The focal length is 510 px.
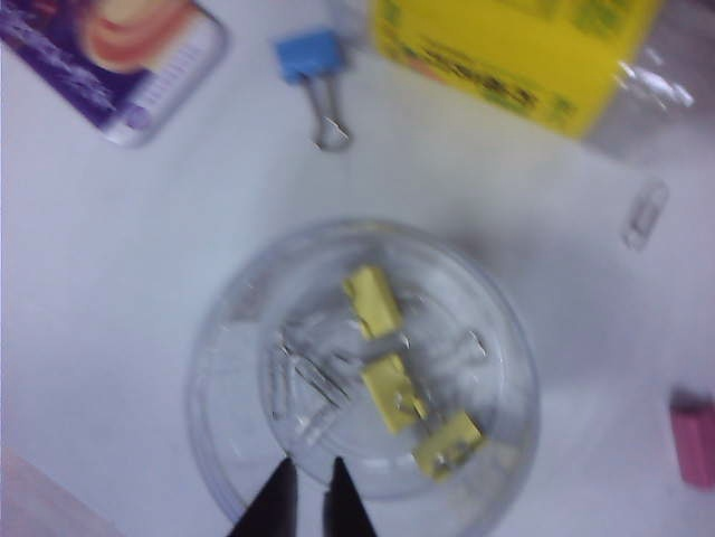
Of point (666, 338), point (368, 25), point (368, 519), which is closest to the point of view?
point (368, 519)

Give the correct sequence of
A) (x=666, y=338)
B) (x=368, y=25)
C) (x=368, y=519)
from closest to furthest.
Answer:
(x=368, y=519) < (x=666, y=338) < (x=368, y=25)

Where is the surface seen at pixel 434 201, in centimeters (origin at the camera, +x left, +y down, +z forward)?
(-2.9, -2.7, 20.9)

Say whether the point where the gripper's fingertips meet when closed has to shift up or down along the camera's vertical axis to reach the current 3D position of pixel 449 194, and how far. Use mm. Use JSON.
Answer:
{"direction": "up", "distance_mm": 67}

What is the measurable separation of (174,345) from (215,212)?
0.194ft

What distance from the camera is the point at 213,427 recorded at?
21.1 centimetres

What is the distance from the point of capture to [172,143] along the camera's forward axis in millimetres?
225

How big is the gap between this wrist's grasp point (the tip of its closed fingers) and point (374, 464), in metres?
0.11

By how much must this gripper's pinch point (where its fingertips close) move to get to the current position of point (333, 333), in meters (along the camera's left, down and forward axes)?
(0.004, -0.010, 0.113)

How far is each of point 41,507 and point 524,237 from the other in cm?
23.0

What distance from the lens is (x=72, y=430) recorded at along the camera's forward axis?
217mm

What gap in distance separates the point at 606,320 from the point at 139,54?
0.743 feet

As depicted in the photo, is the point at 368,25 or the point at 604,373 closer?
the point at 604,373

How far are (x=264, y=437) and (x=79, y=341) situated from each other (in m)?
0.09

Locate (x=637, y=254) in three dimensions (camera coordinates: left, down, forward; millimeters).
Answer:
(-106, -5, 198)

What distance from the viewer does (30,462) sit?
21.7 cm

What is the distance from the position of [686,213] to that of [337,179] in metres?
0.14

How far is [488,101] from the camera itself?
0.19 meters

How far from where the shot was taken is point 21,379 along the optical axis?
0.728ft

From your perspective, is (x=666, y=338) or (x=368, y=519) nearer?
(x=368, y=519)

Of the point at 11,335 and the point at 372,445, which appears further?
the point at 11,335

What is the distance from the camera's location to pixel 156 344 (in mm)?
217

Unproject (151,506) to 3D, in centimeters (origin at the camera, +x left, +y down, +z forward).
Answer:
(8.7, 9.8, 21.0)

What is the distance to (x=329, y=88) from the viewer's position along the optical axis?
0.719 ft

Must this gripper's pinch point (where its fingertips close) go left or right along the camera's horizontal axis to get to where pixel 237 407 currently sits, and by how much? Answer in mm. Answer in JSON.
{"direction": "left", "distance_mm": 43}

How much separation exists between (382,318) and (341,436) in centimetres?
5.2

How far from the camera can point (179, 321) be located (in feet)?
0.71
